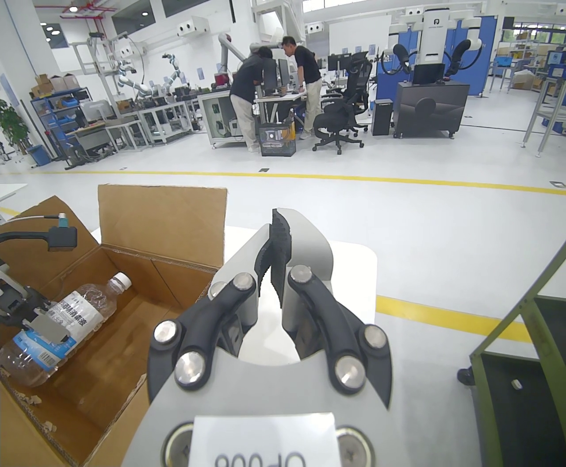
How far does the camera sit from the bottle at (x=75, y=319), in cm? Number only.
28.1
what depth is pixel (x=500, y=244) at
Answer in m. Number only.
1.183
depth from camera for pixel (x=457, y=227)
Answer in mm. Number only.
1351
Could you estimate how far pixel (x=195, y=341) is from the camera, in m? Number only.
0.065
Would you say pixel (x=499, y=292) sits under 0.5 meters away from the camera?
No
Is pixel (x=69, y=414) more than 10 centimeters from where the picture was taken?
Yes
